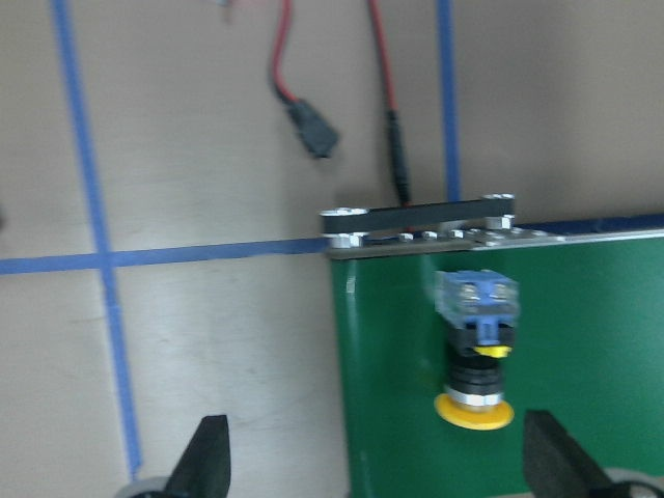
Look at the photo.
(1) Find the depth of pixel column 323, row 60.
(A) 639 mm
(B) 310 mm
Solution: B
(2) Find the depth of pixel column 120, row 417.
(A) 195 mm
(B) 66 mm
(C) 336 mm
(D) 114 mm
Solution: C
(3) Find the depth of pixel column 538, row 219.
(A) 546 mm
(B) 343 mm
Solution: B
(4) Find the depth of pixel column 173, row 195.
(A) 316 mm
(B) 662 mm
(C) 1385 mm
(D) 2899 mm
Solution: A
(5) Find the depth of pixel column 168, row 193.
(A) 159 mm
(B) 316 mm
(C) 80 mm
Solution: B
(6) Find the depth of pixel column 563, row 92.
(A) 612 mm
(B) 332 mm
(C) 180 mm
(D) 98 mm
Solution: B
